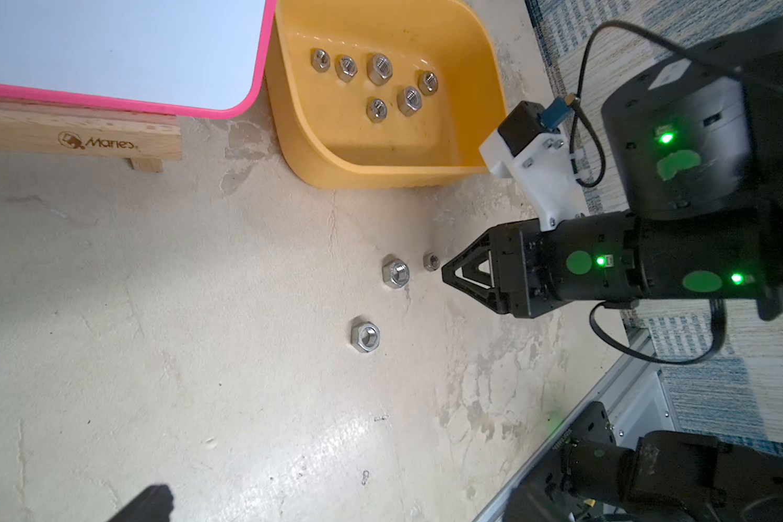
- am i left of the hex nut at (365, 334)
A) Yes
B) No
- A) Yes
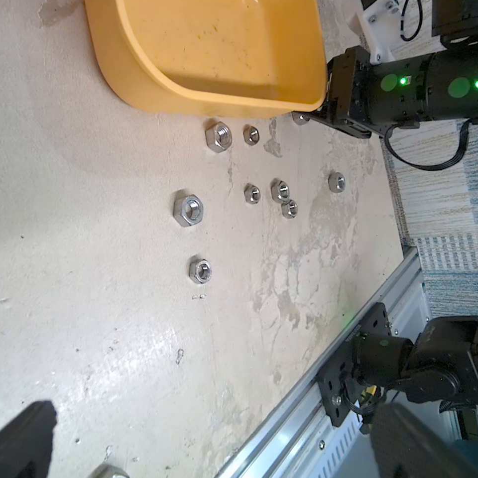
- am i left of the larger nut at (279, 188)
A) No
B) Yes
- B) Yes
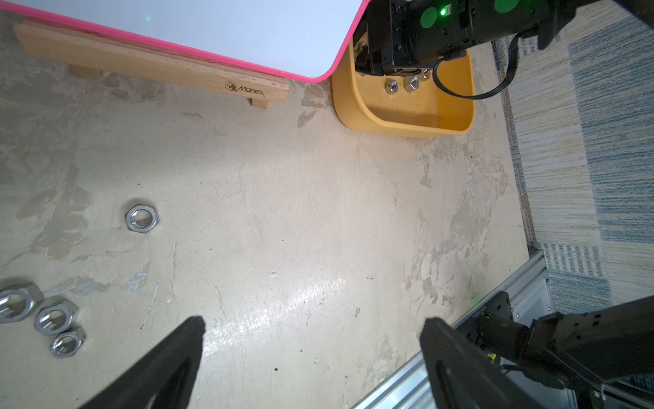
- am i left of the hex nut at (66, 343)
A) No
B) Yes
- A) No
